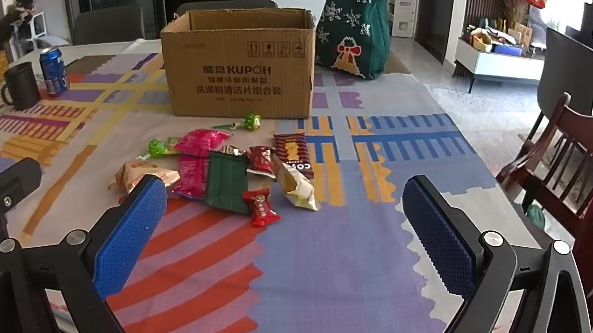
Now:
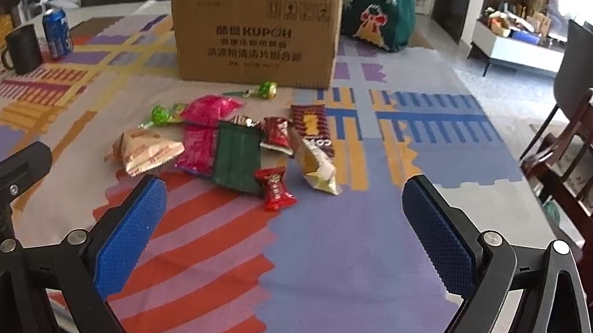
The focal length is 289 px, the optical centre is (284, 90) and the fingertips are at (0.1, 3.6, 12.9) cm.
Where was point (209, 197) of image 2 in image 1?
[203, 217]
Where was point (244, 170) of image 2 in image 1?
[233, 193]
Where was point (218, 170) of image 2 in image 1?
[210, 194]
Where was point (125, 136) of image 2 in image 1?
[126, 166]
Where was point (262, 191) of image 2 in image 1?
[250, 210]
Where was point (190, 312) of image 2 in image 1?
[190, 315]
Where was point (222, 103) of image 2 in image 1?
[211, 135]
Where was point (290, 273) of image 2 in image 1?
[277, 278]
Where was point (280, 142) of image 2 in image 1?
[264, 168]
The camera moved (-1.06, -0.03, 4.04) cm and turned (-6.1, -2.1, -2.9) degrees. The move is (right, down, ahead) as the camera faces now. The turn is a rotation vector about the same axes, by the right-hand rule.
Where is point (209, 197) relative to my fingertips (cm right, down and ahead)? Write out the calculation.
Match in image 1: (203, 217)
Lens distortion: too large to triangulate
Estimated depth ≈ 25.8 cm
Right of the camera ≈ -7.3 cm
Down from the camera ≈ 10.3 cm
From the fingertips = (right, down, depth) − fingertips = (-7.3, 10.3, 25.8) − (0.1, 3.6, 12.9) = (-7.4, 6.7, 12.9) cm
Would closing now pinch that exact spot? no
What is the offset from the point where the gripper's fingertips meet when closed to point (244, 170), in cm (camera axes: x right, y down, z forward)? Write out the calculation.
Match in image 1: (233, 193)
Lens distortion: too large to triangulate
Estimated depth ≈ 27.5 cm
Right of the camera ≈ -4.0 cm
Down from the camera ≈ 7.9 cm
From the fingertips = (right, down, depth) − fingertips = (-4.0, 7.9, 27.5) − (0.1, 3.6, 12.9) = (-4.1, 4.3, 14.6) cm
Would closing now pinch that exact spot? no
